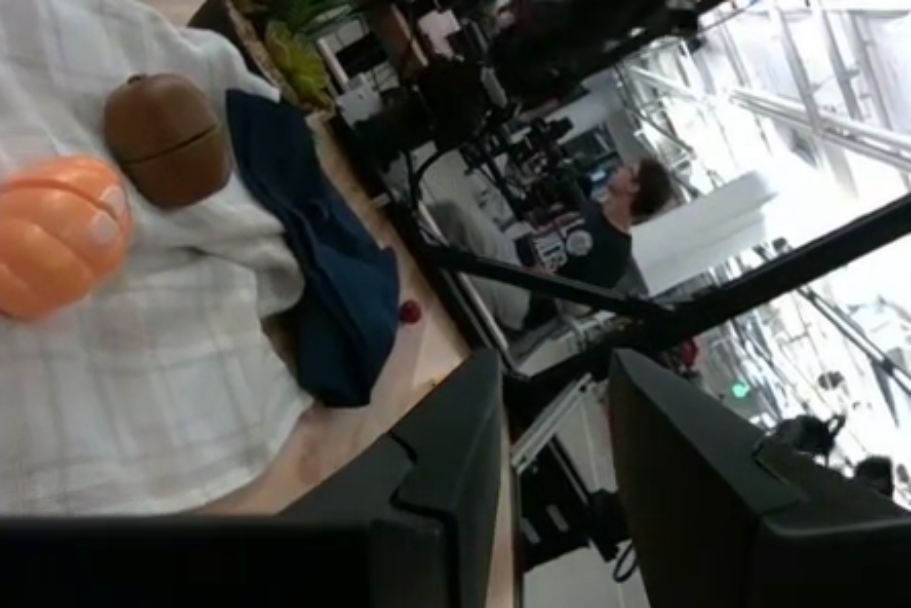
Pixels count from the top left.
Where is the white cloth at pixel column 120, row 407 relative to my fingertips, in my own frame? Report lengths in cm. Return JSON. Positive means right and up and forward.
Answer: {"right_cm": -16.9, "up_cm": -9.1, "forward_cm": 13.9}
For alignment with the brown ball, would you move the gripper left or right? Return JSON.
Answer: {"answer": "left"}
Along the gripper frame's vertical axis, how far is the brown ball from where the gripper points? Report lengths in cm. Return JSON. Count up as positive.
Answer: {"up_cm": 0.6}
